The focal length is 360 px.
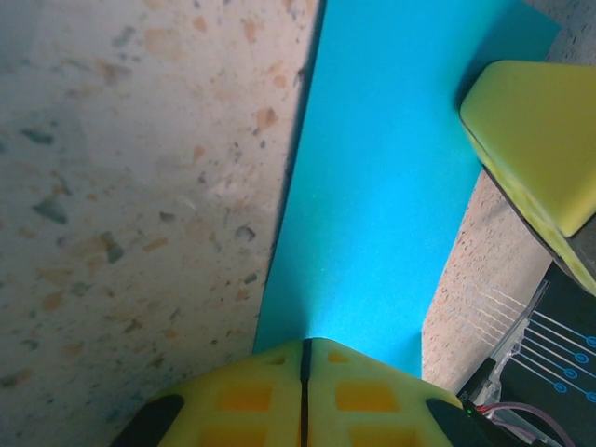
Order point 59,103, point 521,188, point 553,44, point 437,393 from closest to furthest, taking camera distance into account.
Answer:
point 59,103, point 437,393, point 521,188, point 553,44

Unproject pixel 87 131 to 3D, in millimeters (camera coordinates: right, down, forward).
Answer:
(-23, -10, 39)

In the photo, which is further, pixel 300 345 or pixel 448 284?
pixel 448 284

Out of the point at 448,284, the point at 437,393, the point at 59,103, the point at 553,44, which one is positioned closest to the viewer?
the point at 59,103

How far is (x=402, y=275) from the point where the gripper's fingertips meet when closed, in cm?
4.4

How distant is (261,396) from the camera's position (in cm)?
6.4

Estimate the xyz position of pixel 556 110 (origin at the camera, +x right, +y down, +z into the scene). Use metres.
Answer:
(0.054, -0.024, 0.075)

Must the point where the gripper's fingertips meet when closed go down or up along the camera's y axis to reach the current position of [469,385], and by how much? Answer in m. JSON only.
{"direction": "down", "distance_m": 0.144}

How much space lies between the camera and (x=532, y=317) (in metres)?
0.577

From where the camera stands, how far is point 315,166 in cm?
6.6

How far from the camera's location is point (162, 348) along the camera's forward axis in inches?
2.38

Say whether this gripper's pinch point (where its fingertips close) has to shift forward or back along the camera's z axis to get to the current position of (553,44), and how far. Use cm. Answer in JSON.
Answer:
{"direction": "forward", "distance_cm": 3.2}

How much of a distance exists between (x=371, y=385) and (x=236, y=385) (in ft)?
0.083

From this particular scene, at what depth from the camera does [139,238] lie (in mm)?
49

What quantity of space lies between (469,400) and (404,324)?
1.097ft

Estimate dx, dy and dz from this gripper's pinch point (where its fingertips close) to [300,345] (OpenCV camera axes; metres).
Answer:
(-0.001, -0.006, -0.010)

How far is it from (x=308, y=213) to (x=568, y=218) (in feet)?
0.176

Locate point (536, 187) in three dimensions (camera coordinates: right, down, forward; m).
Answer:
(0.052, -0.008, 0.078)

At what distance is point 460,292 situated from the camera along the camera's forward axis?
0.626ft

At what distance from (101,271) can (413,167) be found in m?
0.074

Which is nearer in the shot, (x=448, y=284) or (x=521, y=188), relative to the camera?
(x=521, y=188)

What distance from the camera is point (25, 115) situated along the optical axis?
3.5cm

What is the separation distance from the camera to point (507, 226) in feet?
0.654

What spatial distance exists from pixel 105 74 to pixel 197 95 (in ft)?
0.036

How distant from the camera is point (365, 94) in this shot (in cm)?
6.7

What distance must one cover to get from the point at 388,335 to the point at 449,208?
0.169ft
